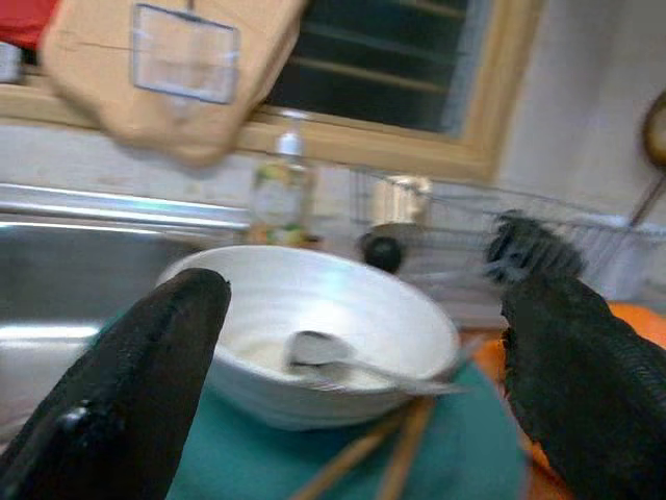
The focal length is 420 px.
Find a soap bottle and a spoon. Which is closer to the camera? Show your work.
Soap bottle: pixel (281, 205), depth: about 52.2 cm
Spoon: pixel (315, 349), depth: about 26.7 cm
Depths: 26.7 < 52.2
Closer to the camera: spoon
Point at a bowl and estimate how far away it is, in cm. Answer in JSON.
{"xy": [287, 291], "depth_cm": 30.4}
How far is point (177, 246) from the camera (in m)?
0.532
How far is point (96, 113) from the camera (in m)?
0.553
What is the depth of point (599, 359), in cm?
6.8
